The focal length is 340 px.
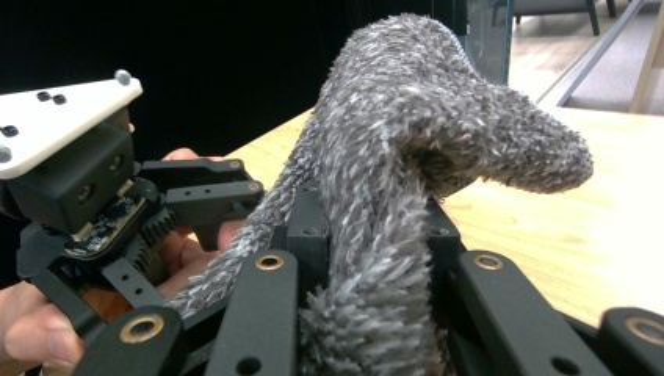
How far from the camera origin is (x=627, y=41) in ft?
6.692

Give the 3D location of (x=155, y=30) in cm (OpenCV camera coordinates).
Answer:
(-45.7, -41.1, 88.2)

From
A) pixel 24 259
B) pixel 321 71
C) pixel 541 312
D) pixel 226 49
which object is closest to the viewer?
pixel 541 312

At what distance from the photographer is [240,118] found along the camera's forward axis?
1.133 metres

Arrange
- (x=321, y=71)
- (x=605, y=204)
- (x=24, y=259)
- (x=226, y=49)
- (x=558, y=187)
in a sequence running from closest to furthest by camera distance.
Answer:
(x=558, y=187) < (x=24, y=259) < (x=605, y=204) < (x=226, y=49) < (x=321, y=71)

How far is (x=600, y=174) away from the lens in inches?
12.93

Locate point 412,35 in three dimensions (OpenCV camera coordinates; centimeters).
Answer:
(2.4, -4.5, 10.0)

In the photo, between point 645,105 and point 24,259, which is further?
point 645,105

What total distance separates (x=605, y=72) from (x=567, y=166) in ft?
7.229

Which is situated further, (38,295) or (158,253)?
(158,253)

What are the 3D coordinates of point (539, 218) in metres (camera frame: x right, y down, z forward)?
(0.184, 0.027, 0.299)

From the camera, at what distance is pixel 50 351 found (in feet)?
0.422

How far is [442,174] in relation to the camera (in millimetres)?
85

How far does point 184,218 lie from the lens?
6.89 inches

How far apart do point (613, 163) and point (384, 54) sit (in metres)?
0.363

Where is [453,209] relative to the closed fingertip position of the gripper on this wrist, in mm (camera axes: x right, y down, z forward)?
(111, 14, 220)

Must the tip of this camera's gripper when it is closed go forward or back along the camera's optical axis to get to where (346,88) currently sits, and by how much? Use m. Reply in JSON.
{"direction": "back", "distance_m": 0.026}

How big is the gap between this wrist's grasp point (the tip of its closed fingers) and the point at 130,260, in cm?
10.5

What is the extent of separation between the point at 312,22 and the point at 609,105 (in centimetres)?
132.2

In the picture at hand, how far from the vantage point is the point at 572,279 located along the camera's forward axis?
24.4cm

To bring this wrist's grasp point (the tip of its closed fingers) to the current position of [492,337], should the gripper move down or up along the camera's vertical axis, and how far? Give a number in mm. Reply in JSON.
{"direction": "down", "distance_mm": 18}

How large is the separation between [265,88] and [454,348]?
120.5 cm

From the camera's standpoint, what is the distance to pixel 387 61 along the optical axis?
89 mm

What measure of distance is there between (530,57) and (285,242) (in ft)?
9.502

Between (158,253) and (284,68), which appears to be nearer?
(158,253)

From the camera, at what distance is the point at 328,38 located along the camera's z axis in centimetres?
134.9

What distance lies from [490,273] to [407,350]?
0.022 metres
